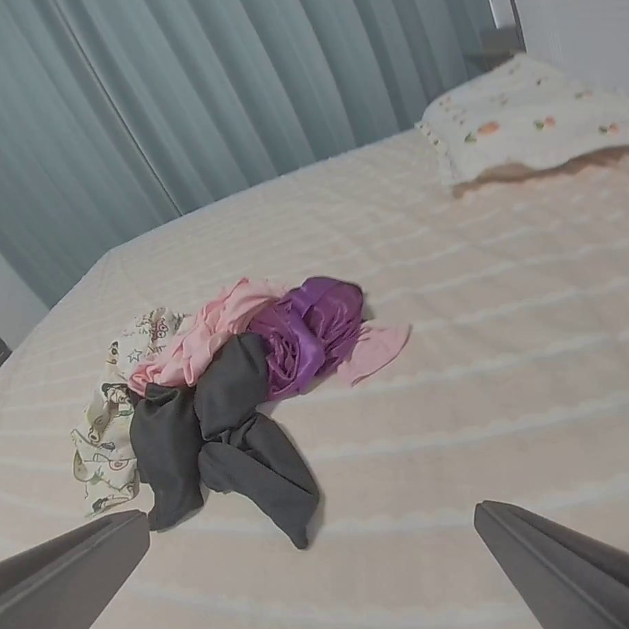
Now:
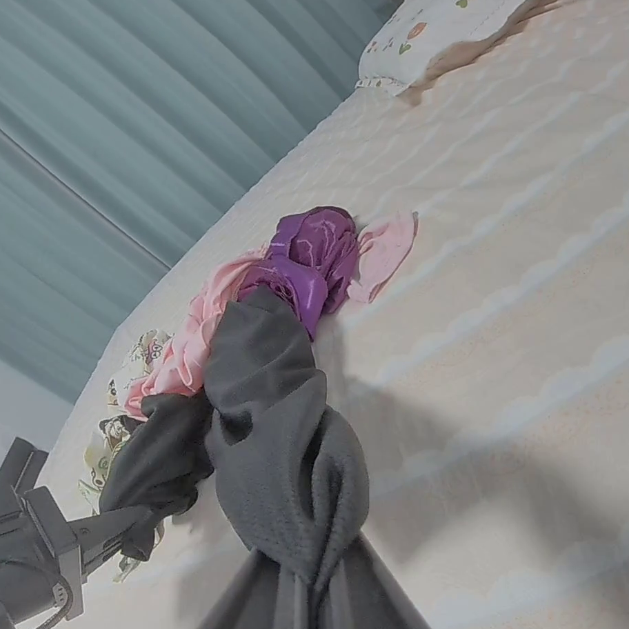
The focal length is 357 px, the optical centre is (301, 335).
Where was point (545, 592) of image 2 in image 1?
[387, 622]
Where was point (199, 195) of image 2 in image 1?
[232, 157]
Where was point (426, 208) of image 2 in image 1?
[421, 328]
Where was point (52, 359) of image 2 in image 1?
[33, 253]
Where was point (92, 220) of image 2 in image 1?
[120, 139]
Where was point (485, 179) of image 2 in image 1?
[473, 329]
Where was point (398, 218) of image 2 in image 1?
[397, 325]
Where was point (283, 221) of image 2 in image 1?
[309, 281]
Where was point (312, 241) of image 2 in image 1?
[325, 314]
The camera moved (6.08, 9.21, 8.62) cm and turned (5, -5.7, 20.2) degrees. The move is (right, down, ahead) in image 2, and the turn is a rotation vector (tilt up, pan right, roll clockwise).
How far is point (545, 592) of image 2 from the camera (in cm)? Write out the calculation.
Same point in image 1: (387, 622)
Lens distortion: too large to triangulate
Depth by eye ≈ 10.6 cm
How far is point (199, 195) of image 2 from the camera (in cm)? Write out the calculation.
Same point in image 1: (232, 157)
Lens distortion: too large to triangulate
Depth by eye ≈ 163.0 cm
